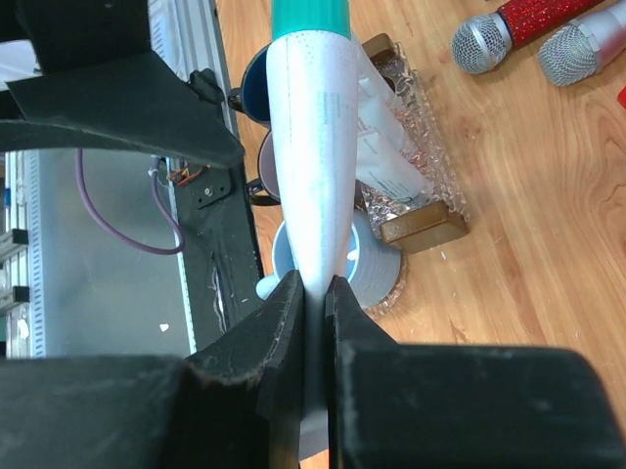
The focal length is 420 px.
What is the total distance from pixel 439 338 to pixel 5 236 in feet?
2.72

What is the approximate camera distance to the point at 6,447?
31 millimetres

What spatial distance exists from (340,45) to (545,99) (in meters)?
0.32

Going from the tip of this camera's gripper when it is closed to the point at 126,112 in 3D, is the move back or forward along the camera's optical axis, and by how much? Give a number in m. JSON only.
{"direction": "forward", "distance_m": 0.031}

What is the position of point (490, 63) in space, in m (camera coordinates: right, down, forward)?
(0.162, -0.156, 0.373)

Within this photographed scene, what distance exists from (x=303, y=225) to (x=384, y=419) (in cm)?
9.8

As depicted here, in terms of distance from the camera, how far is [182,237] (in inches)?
23.12

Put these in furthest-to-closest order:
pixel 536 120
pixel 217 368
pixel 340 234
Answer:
pixel 536 120, pixel 340 234, pixel 217 368

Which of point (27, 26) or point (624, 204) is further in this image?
point (624, 204)

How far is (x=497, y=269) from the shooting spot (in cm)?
37.1

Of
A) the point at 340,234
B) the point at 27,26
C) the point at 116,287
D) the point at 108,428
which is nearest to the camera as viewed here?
the point at 108,428

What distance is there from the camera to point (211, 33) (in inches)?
24.62

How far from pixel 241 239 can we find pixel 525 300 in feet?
1.09

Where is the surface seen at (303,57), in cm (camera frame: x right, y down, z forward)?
(-0.3, -5.5, 12.9)

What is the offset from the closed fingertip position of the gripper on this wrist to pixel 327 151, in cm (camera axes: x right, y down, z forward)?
(0.3, -4.2, -2.2)

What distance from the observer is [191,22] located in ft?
2.15

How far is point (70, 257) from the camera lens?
73.3 centimetres

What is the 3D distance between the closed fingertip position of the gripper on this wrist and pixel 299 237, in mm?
27

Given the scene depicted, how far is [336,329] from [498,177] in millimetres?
344

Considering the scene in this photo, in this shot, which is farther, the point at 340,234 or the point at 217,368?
the point at 340,234

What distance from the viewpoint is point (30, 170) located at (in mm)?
855

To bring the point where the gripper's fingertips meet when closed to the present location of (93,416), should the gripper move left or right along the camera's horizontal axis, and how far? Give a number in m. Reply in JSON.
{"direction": "left", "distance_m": 0.018}

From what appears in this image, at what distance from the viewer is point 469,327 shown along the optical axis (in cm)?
37.7

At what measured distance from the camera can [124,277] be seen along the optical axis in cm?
64.8

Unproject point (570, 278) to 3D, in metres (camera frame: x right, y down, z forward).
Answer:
(0.216, 0.037, 0.340)

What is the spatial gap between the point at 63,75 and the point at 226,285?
1.230 ft

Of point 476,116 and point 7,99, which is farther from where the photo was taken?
point 476,116
